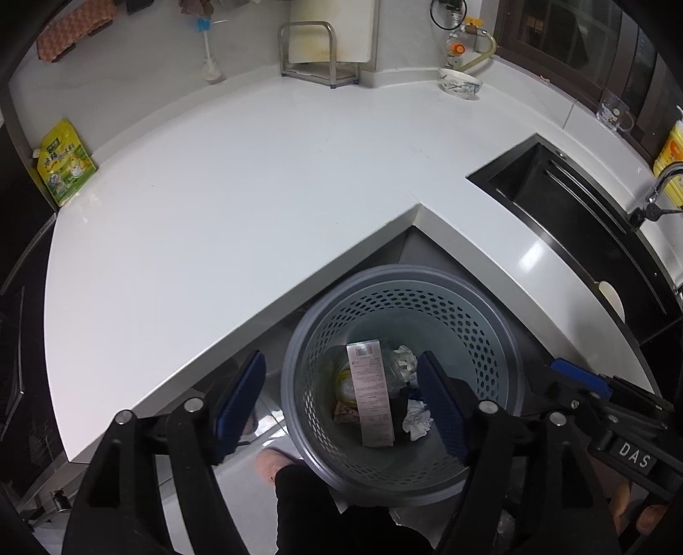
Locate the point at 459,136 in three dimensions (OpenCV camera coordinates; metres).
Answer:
(0.200, -0.255, 0.358)

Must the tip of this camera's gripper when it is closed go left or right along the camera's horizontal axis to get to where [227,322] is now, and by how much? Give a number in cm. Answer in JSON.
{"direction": "left", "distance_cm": 9.0}

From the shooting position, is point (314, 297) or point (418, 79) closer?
point (314, 297)

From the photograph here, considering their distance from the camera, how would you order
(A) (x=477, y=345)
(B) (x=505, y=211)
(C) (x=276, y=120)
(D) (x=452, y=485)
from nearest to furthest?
(D) (x=452, y=485) → (B) (x=505, y=211) → (A) (x=477, y=345) → (C) (x=276, y=120)

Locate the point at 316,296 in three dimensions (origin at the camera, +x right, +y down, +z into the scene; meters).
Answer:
(-0.027, 0.010, 0.279)

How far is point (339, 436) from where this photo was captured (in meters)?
0.37

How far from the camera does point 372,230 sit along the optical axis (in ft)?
0.79

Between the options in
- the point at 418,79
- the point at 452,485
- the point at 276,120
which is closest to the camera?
the point at 452,485

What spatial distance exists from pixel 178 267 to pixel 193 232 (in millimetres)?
44

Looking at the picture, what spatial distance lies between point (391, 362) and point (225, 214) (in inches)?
13.78

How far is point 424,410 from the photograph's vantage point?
1.283ft

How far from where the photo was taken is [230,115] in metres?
0.40

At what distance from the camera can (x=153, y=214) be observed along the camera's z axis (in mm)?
256

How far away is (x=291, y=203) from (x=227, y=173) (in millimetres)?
115

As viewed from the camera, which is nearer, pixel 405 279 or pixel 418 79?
pixel 405 279

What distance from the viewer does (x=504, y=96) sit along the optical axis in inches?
18.73

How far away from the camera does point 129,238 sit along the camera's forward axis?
23.8cm

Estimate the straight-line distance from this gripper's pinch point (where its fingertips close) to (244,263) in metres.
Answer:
0.14

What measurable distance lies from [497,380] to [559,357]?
8.7 centimetres

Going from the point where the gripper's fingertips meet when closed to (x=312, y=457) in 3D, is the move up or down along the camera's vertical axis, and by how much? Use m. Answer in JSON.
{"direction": "down", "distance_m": 0.122}

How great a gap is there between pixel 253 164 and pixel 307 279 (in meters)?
0.19

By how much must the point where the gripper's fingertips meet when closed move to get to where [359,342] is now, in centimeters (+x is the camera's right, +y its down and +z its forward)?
(2.9, 5.5, 28.8)

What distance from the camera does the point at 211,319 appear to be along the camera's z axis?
0.19m

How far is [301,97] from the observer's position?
16.78 inches

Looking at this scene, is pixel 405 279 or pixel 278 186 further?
pixel 405 279

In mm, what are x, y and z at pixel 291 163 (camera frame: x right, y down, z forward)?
(-62, -153, 295)

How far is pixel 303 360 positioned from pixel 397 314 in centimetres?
16.9
